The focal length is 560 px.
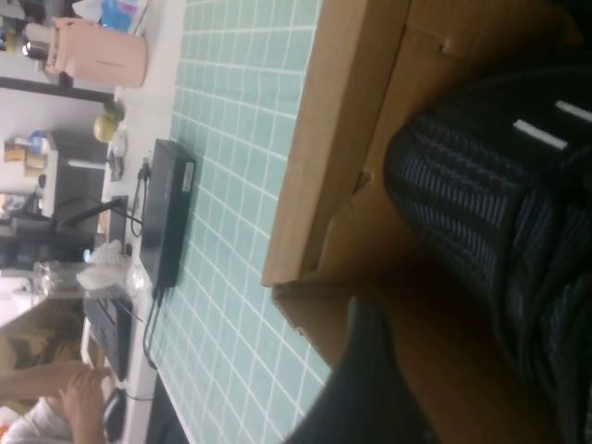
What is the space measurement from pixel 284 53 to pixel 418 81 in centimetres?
36.1

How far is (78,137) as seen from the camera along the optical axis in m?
4.400

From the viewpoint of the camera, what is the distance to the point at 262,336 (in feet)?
1.967

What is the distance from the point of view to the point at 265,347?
23.27 inches

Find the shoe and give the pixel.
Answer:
[499,204]

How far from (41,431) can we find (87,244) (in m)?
0.554

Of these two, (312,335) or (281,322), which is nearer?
(312,335)

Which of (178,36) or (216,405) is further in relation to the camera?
(178,36)

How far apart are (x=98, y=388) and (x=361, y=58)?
131.6cm

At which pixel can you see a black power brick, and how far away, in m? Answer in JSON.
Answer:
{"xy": [167, 213], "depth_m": 0.855}

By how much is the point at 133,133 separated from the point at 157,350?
591 mm

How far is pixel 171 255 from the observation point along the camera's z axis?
2.876 ft

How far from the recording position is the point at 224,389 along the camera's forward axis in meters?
0.689

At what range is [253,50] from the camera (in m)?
0.669

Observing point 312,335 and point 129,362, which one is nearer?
point 312,335

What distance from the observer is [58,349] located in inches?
118.01

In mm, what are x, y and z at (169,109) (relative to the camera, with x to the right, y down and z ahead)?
(-231, -231, 1048)

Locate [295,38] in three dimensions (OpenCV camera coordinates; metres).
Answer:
(0.001, -0.197, 0.569)

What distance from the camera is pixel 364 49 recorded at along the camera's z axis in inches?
9.37

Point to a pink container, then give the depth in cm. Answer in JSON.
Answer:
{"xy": [97, 51], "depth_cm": 123.4}
